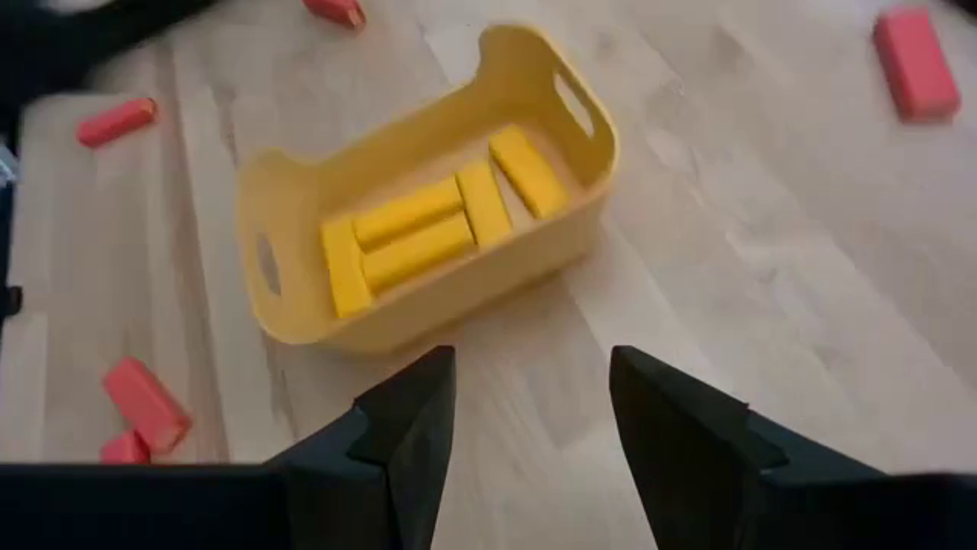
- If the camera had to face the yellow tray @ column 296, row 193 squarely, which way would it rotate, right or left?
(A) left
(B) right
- A
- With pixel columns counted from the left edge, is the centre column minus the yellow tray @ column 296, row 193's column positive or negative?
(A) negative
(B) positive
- B
